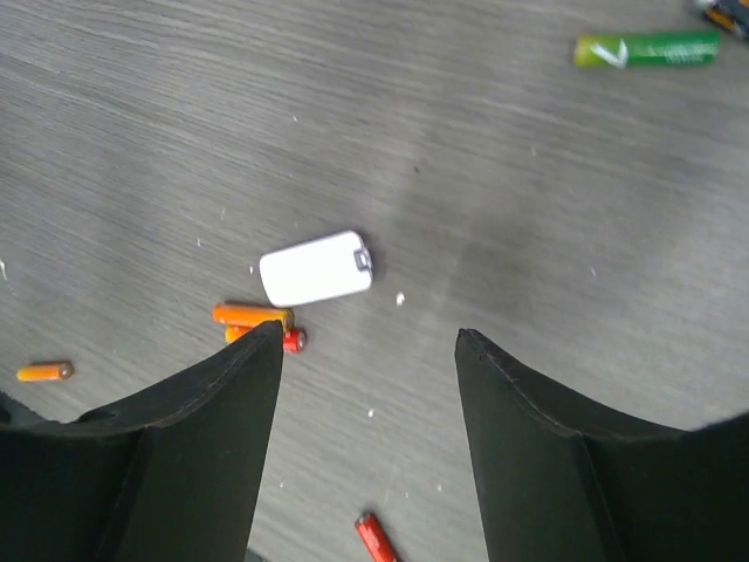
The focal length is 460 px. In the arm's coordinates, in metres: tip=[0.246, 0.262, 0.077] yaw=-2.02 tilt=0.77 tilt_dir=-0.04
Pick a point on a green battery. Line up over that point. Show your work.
Green battery: at (682, 47)
Going straight down, the gripper lands at: (419, 297)
Error right in the image ≈ 0.090 m
Error up in the image ≈ 0.094 m
Image right, in the arm's axes = (cos(yaw), sin(yaw)) = (cos(-2.02), sin(-2.02)) = (-0.434, -0.901)
Image up, in the arm's axes = (-sin(yaw), cos(yaw)) = (0.901, -0.434)
Move = error right * image right + error up * image up = 0.090 * (-0.434, -0.901) + 0.094 * (0.901, -0.434) = (0.046, -0.122) m
Goal = tip + move = (0.246, 0.262) + (0.046, -0.122) = (0.292, 0.140) m
Length of the move = sqrt(0.046^2 + (-0.122)^2) = 0.130 m
Lined up before moving (within 0.02 m)? 0.130 >= 0.02, so no
